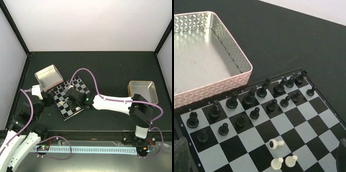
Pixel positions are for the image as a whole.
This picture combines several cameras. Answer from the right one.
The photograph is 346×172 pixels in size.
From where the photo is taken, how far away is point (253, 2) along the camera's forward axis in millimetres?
590

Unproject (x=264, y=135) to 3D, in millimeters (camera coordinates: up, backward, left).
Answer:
(-79, -332, -6)

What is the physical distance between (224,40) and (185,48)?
7.8 cm

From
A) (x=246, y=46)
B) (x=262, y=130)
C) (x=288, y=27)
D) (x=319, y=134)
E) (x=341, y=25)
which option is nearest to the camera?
(x=262, y=130)

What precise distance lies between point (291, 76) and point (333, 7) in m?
0.366

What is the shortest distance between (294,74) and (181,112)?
0.231m

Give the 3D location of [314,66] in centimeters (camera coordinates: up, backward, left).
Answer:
(4.8, -49.6, -13.2)

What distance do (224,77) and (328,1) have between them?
0.445m

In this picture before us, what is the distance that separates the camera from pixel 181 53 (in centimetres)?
39.7

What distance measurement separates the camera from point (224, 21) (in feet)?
1.646

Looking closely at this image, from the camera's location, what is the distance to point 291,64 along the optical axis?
474 mm

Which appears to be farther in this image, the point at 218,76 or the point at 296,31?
the point at 296,31

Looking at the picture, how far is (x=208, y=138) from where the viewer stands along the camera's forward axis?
0.304 meters

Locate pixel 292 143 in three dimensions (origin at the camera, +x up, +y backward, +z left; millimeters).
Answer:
(-92, -339, -53)

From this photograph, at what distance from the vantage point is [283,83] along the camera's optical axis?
0.395m

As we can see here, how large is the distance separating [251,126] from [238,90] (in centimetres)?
7.1

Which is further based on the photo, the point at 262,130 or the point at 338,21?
the point at 338,21

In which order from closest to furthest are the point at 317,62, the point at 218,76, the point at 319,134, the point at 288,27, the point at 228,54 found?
1. the point at 319,134
2. the point at 218,76
3. the point at 228,54
4. the point at 317,62
5. the point at 288,27

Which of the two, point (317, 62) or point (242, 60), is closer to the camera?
point (242, 60)

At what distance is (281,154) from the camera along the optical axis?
1.054ft

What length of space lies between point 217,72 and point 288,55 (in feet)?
0.593

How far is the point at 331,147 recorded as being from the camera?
1.162 ft

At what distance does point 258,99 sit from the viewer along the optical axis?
1.220 feet
